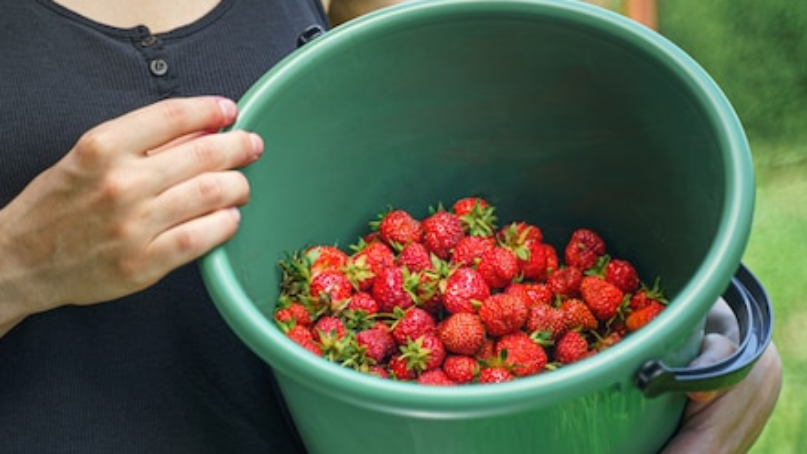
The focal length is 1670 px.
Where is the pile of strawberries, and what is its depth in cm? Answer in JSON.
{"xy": [462, 299], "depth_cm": 91.4}
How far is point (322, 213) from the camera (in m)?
0.904
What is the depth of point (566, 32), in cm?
84.7
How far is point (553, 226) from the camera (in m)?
0.951
